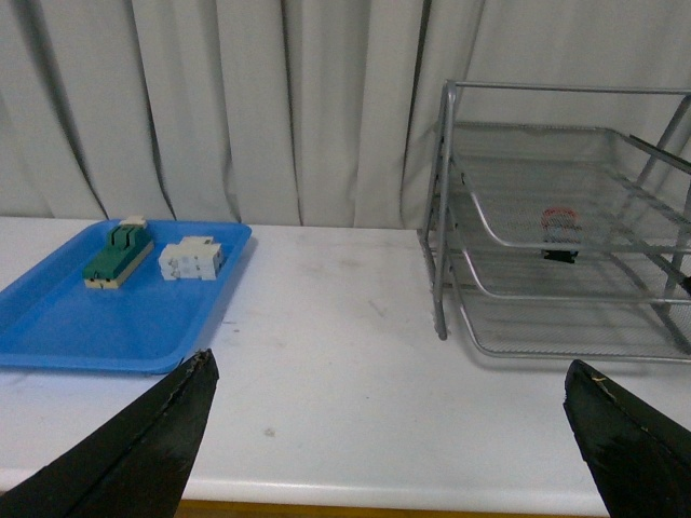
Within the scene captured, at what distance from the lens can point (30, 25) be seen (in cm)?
58.8

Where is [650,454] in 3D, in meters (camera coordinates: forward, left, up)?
(0.075, -0.054, -0.033)

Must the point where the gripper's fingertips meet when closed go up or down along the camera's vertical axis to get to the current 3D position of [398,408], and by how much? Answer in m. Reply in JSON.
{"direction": "down", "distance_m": 0.118}

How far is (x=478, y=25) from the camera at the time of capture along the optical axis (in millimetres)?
571

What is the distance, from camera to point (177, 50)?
0.597 m

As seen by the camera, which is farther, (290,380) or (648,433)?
(290,380)

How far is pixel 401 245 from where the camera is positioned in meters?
0.709

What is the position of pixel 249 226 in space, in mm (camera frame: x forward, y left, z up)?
(764, 168, 70)

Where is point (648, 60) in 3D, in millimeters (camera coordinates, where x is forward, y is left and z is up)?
(589, -418, 282)

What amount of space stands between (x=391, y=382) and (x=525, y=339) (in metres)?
0.179

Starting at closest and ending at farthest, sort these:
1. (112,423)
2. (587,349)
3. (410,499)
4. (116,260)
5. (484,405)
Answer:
1. (112,423)
2. (410,499)
3. (484,405)
4. (587,349)
5. (116,260)

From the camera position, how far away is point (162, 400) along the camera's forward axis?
7.9cm

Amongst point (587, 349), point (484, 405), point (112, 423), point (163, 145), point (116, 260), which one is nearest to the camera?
point (112, 423)

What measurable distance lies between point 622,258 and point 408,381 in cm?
42.5

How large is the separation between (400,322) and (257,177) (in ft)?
1.130

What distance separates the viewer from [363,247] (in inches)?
27.72

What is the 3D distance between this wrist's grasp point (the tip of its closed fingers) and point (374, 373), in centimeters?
37.1

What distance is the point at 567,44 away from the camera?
0.580 meters

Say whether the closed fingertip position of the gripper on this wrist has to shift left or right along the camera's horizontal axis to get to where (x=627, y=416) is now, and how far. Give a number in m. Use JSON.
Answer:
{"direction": "right", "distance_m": 0.044}

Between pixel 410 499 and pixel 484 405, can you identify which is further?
pixel 484 405

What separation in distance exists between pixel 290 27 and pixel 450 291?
42.5cm

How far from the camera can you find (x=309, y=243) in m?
0.713

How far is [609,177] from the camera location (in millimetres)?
646

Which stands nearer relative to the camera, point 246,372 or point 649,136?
point 246,372

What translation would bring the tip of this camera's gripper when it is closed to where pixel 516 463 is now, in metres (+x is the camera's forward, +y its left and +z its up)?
(0.268, -0.139, -0.150)

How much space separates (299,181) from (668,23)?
555 mm

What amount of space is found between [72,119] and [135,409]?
747 millimetres
